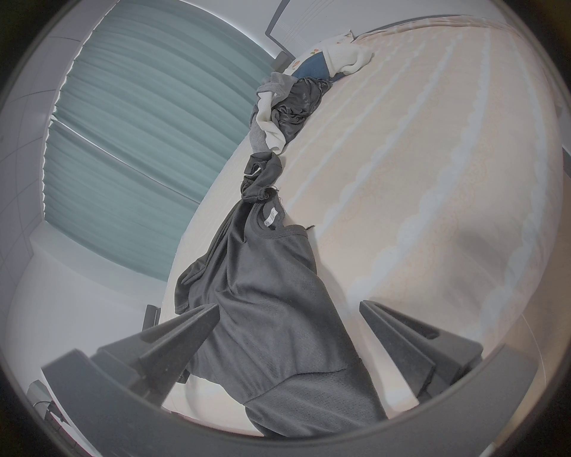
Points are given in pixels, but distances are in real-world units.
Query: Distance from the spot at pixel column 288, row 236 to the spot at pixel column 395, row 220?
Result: About 103 mm.
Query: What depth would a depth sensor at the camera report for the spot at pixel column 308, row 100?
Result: About 323 mm.
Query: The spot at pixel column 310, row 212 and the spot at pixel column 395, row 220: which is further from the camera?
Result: The spot at pixel column 310, row 212.
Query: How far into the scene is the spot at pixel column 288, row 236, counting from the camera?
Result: About 166 mm.
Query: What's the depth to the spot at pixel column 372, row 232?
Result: About 118 mm.
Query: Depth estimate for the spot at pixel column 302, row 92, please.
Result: About 321 mm.
